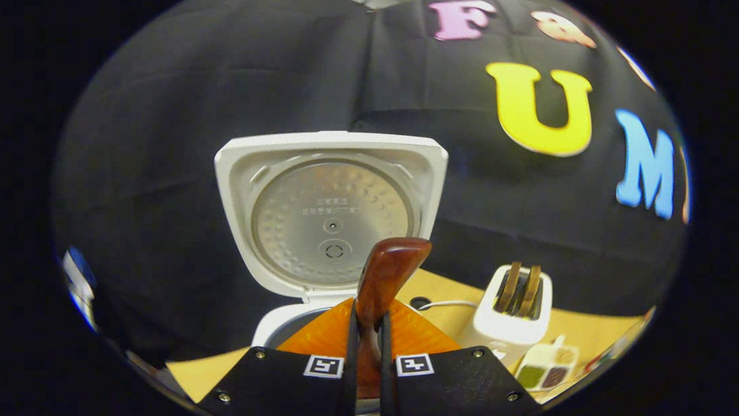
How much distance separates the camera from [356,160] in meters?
0.20

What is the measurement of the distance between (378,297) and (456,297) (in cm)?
48.5

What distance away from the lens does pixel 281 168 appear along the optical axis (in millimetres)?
188

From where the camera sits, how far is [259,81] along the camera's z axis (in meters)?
0.53

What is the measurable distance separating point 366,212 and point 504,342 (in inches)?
11.37

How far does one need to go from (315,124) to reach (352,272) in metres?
0.66

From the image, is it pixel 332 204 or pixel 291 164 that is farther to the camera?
pixel 332 204

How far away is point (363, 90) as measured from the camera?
2.691ft

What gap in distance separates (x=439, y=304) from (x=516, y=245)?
347mm

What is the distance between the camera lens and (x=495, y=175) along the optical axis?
571 millimetres

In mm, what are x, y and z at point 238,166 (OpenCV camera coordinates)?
(-120, -43, 166)

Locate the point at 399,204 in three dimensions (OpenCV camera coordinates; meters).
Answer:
(0.034, -0.004, 0.243)

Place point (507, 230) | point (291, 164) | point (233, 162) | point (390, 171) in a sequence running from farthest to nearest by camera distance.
point (507, 230)
point (390, 171)
point (291, 164)
point (233, 162)

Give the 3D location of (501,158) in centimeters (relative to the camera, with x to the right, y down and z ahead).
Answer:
(40.6, -17.1, 54.9)

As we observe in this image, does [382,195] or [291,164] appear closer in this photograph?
[291,164]

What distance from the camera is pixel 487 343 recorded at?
0.21 meters

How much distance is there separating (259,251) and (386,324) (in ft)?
0.60

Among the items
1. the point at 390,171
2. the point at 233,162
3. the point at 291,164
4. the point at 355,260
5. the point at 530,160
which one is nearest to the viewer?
the point at 233,162

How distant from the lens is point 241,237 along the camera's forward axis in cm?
20.0

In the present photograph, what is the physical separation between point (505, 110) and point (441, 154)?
0.52m

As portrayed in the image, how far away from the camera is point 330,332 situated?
0.10 metres

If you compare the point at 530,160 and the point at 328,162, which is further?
the point at 530,160

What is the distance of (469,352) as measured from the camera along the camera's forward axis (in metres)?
0.06
